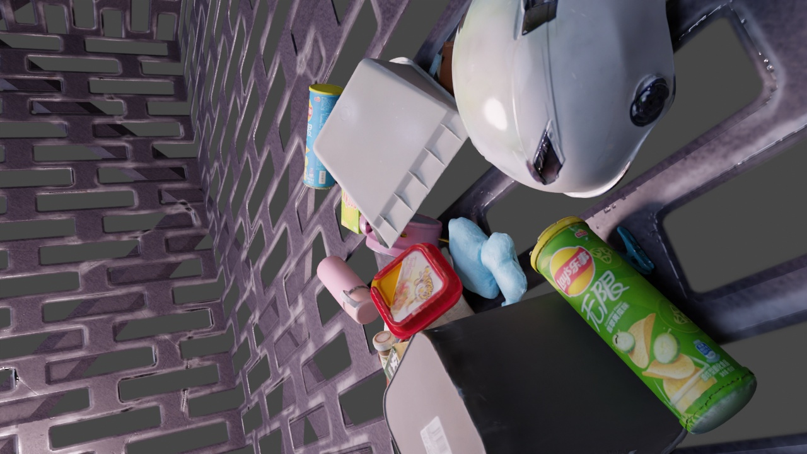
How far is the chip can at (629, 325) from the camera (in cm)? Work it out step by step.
Edge pixels: (546, 228), (733, 415)
Actual size across the view ~ 24.3 cm
Apparent size = sqrt((733 - 546)**2 + (415 - 228)**2) = 264 px
Focal length ~ 580 px
Distance = focal length * actual size / apparent size = 580 * 24.3 / 264 = 53.4 cm
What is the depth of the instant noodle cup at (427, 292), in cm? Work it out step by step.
Edge pixels: (375, 308), (458, 276)
Actual size across the view ~ 12.5 cm
Apparent size = sqrt((458 - 375)**2 + (308 - 276)**2) = 89 px
Distance = focal length * actual size / apparent size = 580 * 12.5 / 89 = 81.5 cm
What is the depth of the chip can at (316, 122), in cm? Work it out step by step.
Edge pixels: (325, 83), (319, 189)
Actual size across the view ~ 22.2 cm
Apparent size = sqrt((325 - 319)**2 + (189 - 83)**2) = 106 px
Distance = focal length * actual size / apparent size = 580 * 22.2 / 106 = 121.5 cm
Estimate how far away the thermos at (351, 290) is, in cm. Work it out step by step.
Edge pixels: (323, 258), (373, 321)
Actual size across the view ~ 16.2 cm
Apparent size = sqrt((373 - 323)**2 + (321 - 258)**2) = 80 px
Distance = focal length * actual size / apparent size = 580 * 16.2 / 80 = 117.5 cm
